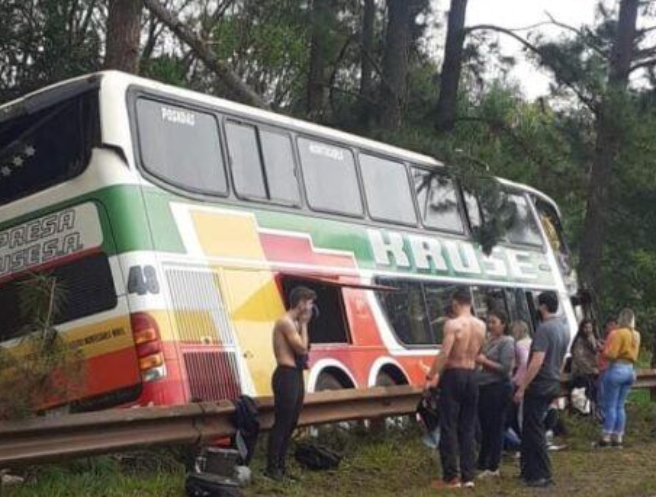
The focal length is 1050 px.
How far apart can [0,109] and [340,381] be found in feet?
14.4

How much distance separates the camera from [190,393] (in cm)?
885

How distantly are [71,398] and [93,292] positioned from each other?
0.95m

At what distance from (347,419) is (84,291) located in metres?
3.07

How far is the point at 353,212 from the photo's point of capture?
11739mm

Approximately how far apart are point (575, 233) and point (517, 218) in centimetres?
1467

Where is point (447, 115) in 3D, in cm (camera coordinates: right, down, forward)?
(215, -238, 1900)

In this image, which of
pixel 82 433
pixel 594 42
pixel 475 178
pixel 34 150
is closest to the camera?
pixel 82 433

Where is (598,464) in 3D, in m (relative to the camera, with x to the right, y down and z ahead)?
(2.85, 2.27, 10.99)

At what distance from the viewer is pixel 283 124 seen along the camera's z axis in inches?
430

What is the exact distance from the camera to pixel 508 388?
1022 centimetres

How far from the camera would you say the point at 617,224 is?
2377 centimetres

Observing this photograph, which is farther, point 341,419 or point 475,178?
point 475,178

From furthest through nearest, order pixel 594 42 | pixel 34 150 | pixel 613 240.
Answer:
pixel 613 240
pixel 594 42
pixel 34 150

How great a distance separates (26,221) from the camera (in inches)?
365

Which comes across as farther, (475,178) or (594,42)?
(594,42)

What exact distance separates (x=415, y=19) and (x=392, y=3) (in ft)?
15.1

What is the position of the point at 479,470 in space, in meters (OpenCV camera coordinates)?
(1.48, 2.16, 10.18)

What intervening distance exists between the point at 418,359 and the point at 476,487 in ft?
10.7

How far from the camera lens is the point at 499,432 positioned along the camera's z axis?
10137 mm

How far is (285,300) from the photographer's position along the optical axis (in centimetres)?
1034

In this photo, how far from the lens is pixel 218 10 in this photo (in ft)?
87.5

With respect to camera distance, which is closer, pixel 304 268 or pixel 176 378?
pixel 176 378
